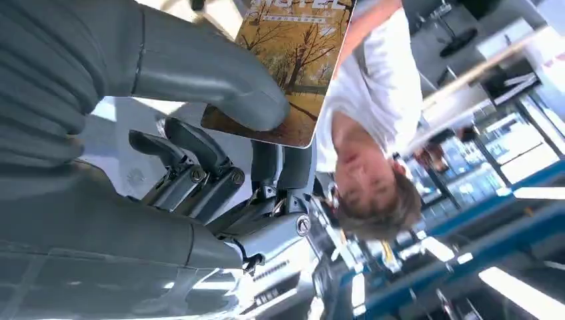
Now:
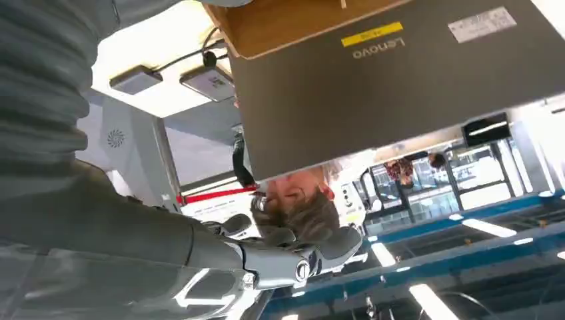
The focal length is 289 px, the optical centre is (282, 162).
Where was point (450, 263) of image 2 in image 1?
[516, 239]
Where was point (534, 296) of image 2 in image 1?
out of view
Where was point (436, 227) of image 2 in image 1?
[487, 207]
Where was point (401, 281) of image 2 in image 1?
[467, 270]
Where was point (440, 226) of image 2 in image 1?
[490, 205]
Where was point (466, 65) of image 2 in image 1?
out of view
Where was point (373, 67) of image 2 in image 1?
out of view
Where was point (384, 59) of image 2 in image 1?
out of view
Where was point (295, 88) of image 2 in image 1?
out of view
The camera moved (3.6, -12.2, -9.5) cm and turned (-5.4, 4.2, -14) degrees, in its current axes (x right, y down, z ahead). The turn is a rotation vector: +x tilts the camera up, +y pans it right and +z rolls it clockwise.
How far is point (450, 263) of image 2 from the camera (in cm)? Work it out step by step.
Match in image 1: (516, 239)
Lens distortion: small
With the camera's turn undone = (516, 239) rotated by (5.4, -4.2, 14) degrees = (457, 255)
Shift in y = 255 - 263 = -8 px, too small to triangulate
Depth ≈ 364.2 cm
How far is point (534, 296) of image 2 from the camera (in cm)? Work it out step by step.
Match in image 1: out of view, so can't triangulate
Depth ≈ 291.7 cm
